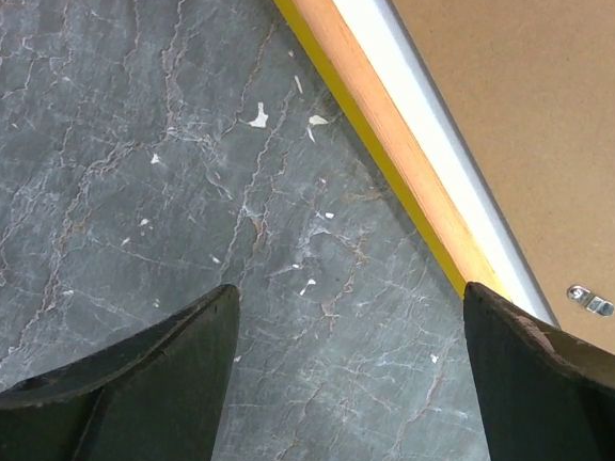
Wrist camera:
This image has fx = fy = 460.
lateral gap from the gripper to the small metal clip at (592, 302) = 126 mm to the right
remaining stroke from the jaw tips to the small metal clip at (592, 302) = 45 mm
